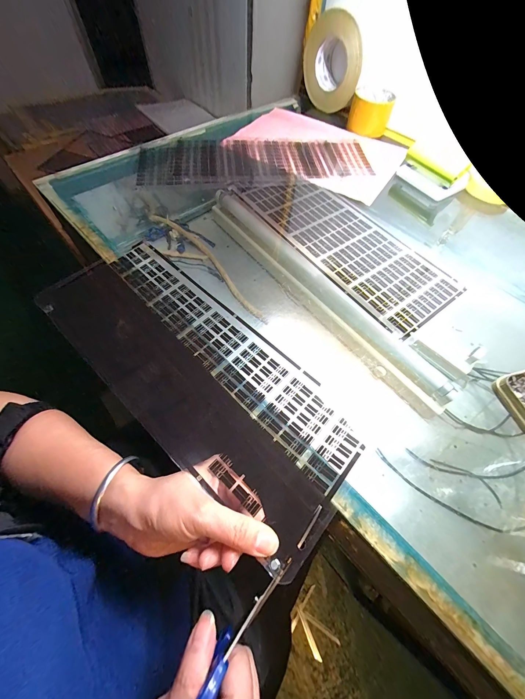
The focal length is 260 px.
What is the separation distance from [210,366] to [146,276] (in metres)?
0.149

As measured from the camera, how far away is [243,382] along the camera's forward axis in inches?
10.23

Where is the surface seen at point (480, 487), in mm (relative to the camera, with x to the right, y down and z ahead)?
(322, 203, 382)

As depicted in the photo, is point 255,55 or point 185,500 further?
point 255,55

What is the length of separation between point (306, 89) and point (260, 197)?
41.8 centimetres

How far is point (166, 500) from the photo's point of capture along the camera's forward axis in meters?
0.190

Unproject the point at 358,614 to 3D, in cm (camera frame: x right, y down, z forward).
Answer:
(27.9, 77.1, 75.5)

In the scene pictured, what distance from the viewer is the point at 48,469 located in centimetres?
21.6

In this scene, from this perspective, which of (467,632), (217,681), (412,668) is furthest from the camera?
(412,668)

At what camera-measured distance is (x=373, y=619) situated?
29.48 inches

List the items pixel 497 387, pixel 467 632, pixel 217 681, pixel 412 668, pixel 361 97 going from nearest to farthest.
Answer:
pixel 217 681, pixel 467 632, pixel 497 387, pixel 361 97, pixel 412 668

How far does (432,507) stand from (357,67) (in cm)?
77.6

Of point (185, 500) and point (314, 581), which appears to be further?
point (314, 581)

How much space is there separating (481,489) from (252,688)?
1.275ft

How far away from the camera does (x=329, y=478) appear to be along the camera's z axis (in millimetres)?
214

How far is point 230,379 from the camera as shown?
26.2 centimetres

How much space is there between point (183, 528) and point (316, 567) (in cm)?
85.3

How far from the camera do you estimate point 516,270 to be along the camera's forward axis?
1.841ft

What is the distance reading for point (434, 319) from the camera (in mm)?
525

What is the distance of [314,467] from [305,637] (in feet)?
2.873

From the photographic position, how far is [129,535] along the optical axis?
7.79 inches

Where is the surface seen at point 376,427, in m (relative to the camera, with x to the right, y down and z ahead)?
(0.179, 0.124, 0.409)
